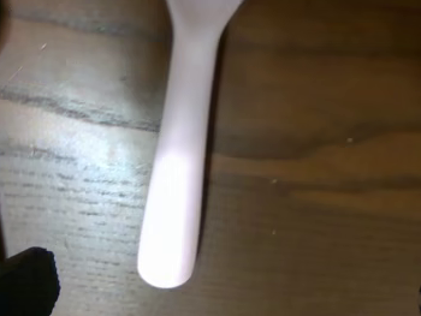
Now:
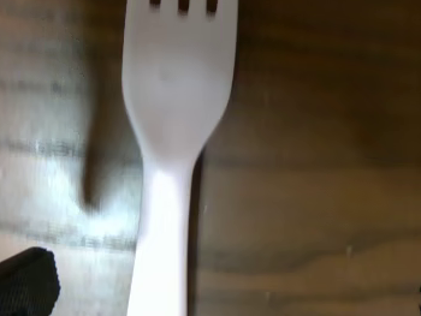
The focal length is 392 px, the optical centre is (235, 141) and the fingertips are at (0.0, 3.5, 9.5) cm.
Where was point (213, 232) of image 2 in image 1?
[230, 115]
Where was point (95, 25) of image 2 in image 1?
out of view
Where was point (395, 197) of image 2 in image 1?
[395, 90]
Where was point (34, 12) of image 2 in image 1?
out of view
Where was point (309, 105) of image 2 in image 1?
out of view
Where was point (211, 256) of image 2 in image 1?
[226, 139]
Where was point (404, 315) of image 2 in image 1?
[395, 210]
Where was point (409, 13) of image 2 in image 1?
out of view
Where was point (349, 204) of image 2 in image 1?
[353, 94]
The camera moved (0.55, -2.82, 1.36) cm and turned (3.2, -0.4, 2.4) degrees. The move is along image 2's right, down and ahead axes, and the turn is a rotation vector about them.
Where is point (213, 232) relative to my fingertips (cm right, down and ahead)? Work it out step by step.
Match in image 1: (230, 115)
Lens distortion: small
With the camera's turn undone = (230, 115) rotated by (-3.2, 0.4, -2.4) degrees = (232, 137)
Disparity in y = 137 - 232 = -95 px
Pixels from centre = 137 - 141 = -4 px
Depth = (focal length * move down - pixels from centre * move ahead) / disparity = (392 * (-2.82) - (-4) * 1.36) / (-95) = (-1105.44 - (-5.44)) / (-95) = -1100 / (-95) = 11.6 cm
Right of the camera = (x - centre x) * depth / focal length = (213 - 235) * 11.6 / 392 = -0.7 cm
Down from the camera = (y - centre y) * depth / focal length = (232 - 141) * 11.6 / 392 = 2.7 cm
From the fingertips = (right, down, depth) - fingertips = (-0.7, 2.7, 11.6) - (0.0, 3.5, 9.5) = (-0.7, -0.8, 2.1) cm
Between the fingers? no
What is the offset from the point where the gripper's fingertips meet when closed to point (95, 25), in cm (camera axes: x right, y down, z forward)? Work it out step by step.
Match in image 1: out of view, so can't triangulate
Depth by eye ≈ 9.1 cm
Right of the camera = (x - centre x) * depth / focal length = (95 - 235) * 9.1 / 392 = -3.2 cm
Down from the camera = (y - centre y) * depth / focal length = (25 - 141) * 9.1 / 392 = -2.7 cm
From the fingertips = (right, down, depth) - fingertips = (-3.2, -2.7, 9.1) - (0.0, 3.5, 9.5) = (-3.2, -6.2, -0.4) cm
Between the fingers? no
